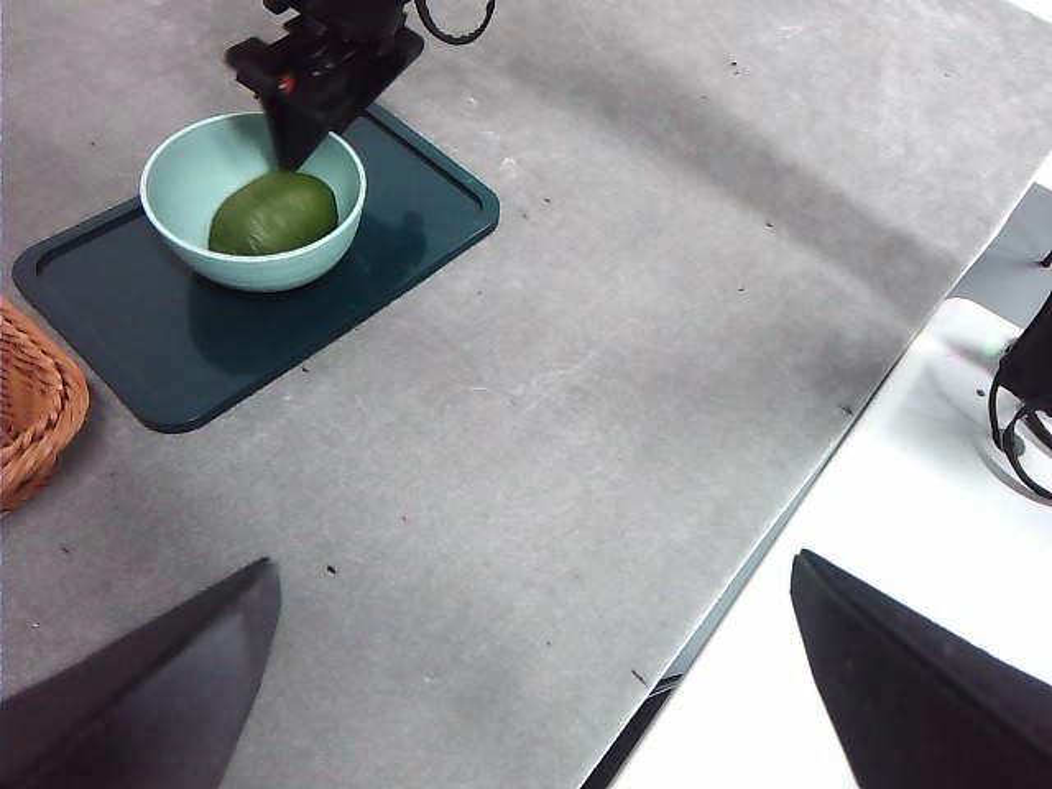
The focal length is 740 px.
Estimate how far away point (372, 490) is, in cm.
39.9
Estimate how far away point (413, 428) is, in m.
0.423
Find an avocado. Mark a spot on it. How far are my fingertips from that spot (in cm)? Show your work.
Where the fingertips would meet: pixel (544, 574), depth ≈ 12.3 cm
Avocado: pixel (275, 211), depth ≈ 42.5 cm
Forward = object depth - fingertip depth = 42.5 - 12.3 = 30.2 cm
Right of the fingertips ≈ -15.0 cm
Down from the fingertips ≈ -13.4 cm
Straight-line distance = sqrt(forward^2 + right^2 + down^2) = sqrt(30.2^2 + (-15.0)^2 + (-13.4)^2) = 36.3 cm
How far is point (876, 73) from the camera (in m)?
0.691
